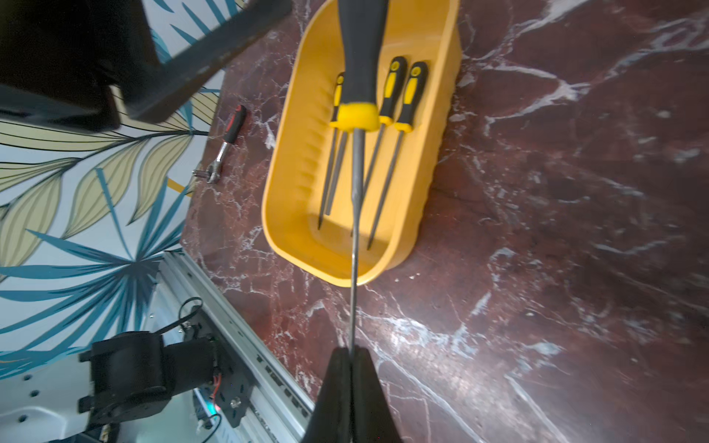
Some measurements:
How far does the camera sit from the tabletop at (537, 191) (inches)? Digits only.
7.2
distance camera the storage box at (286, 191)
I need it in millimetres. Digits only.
282
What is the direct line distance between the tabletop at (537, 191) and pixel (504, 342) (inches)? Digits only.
4.2
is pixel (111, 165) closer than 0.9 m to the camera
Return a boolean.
True
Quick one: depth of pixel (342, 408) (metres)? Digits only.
0.067
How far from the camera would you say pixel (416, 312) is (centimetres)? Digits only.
22.5
